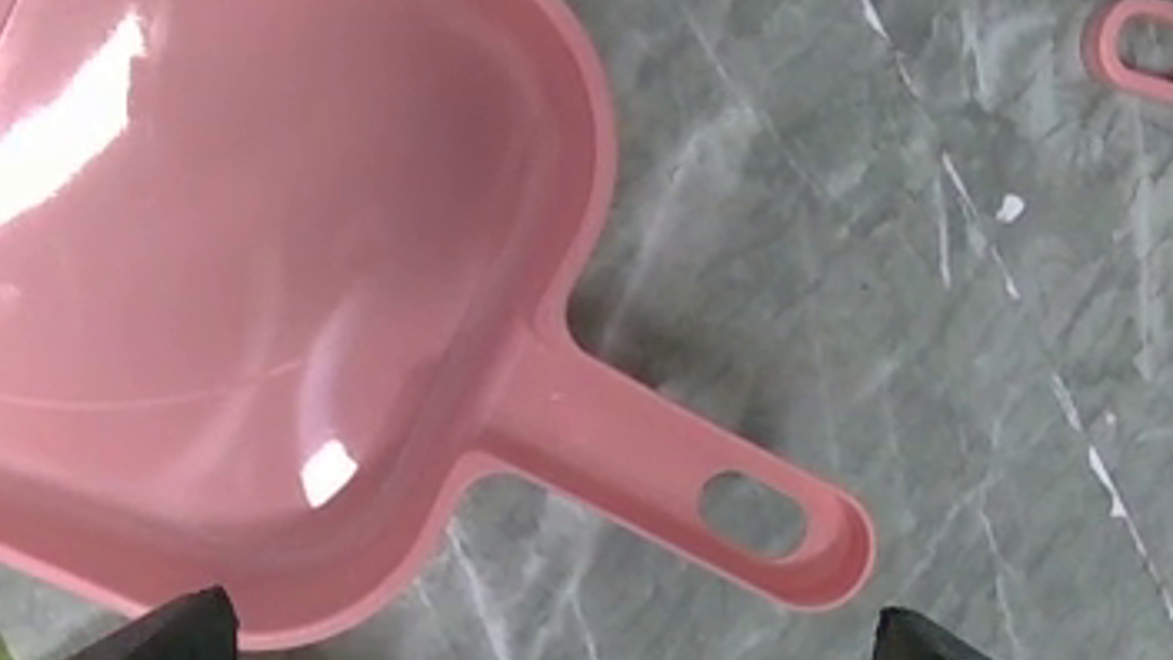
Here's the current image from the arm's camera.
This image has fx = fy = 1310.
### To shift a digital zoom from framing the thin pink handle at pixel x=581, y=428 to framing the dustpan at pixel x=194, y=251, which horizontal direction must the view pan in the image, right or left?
left

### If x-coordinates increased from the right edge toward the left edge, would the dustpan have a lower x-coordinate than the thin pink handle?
no

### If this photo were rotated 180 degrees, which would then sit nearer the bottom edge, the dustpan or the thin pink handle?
the dustpan

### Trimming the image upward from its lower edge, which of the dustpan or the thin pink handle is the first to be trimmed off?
the thin pink handle

